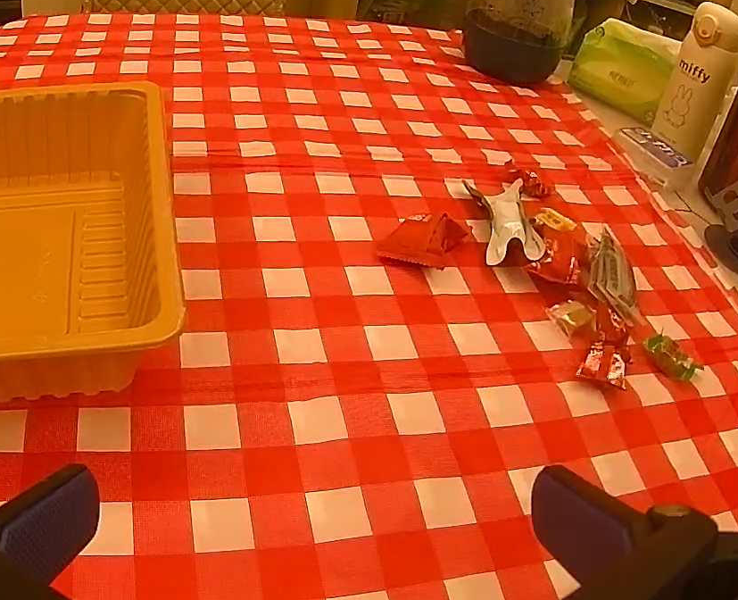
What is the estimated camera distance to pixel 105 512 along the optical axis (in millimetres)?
280

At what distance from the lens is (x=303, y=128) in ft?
1.90

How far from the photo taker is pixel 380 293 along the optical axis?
43.1 centimetres

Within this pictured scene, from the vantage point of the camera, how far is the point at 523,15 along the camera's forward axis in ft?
2.31

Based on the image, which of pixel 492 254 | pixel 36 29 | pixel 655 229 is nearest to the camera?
pixel 492 254

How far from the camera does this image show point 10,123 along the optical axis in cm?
42.9

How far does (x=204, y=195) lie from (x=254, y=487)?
9.75 inches

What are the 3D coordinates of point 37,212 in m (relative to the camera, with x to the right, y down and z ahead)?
(-0.233, -0.063, 0.427)

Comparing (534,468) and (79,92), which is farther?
(79,92)

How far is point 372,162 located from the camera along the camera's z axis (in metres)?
0.55

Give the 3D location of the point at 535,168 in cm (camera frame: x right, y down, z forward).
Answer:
(15.6, -12.2, 60.0)

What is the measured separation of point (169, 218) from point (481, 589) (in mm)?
248

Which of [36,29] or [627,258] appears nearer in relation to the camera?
[627,258]

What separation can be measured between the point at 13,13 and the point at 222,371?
303.1 cm

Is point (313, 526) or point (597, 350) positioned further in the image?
point (597, 350)

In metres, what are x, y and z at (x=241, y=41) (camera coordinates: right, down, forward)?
(-0.144, -0.301, 0.722)

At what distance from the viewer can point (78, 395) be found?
323mm

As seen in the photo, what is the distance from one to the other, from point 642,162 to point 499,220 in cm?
25.8

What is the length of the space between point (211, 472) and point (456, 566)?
12.6cm

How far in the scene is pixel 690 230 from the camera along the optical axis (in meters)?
0.58

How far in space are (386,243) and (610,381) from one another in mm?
176

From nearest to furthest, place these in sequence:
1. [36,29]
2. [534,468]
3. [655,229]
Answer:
[534,468]
[655,229]
[36,29]

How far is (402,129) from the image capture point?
0.61 m
